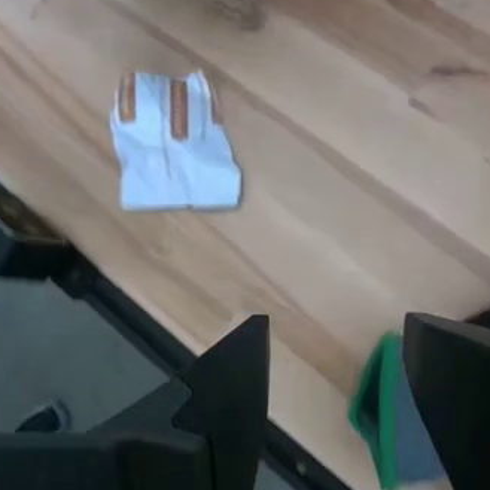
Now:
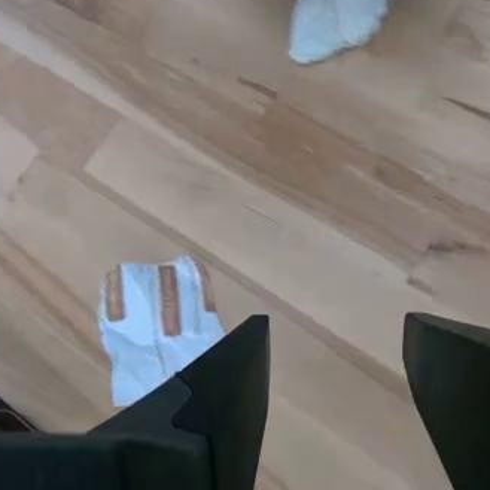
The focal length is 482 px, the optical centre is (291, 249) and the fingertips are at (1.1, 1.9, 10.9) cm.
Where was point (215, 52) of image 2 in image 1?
out of view
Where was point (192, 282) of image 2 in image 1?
[202, 95]
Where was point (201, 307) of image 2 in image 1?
[208, 119]
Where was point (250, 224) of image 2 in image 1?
[262, 44]
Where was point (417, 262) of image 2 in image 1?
[419, 85]
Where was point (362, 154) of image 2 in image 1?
out of view
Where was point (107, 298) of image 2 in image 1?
[120, 101]
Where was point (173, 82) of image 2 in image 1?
out of view
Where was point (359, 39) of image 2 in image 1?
out of view
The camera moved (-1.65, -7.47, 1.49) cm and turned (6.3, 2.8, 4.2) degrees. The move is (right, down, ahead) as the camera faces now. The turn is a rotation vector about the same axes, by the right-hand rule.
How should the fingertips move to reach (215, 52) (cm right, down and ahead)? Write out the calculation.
Same point in image 1: out of view, so can't triangulate
Depth by eye: about 31.3 cm
Right of the camera = (x - centre x) * depth / focal length = (215 - 291) * 31.3 / 482 = -4.9 cm
Down from the camera = (y - centre y) * depth / focal length = (52 - 249) * 31.3 / 482 = -12.8 cm
From the fingertips = (right, down, depth) - fingertips = (-4.9, -12.8, 31.3) - (1.1, 1.9, 10.9) = (-6.0, -14.7, 20.4) cm
Between the fingers? no
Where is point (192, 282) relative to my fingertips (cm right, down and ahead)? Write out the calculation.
Same point in image 1: (202, 95)
Lens distortion: small
With the camera's turn undone = (202, 95) rotated by (-6.3, -2.8, -4.2) degrees = (171, 158)
Parallax in y = 158 - 282 = -124 px
Pixels from centre = 158 - 249 = -91 px
Depth = (focal length * move down - pixels from centre * move ahead) / parallax = (482 * (-7.47) - (-91) * 1.49) / (-124) = (-3600.54 - (-135.59)) / (-124) = -3464.95 / (-124) = 27.9 cm
Right of the camera = (x - centre x) * depth / focal length = (192 - 291) * 27.9 / 482 = -5.7 cm
Down from the camera = (y - centre y) * depth / focal length = (282 - 249) * 27.9 / 482 = 1.9 cm
From the fingertips = (right, down, depth) - fingertips = (-5.7, 1.9, 27.9) - (1.1, 1.9, 10.9) = (-6.8, 0.0, 17.0) cm
Between the fingers? no
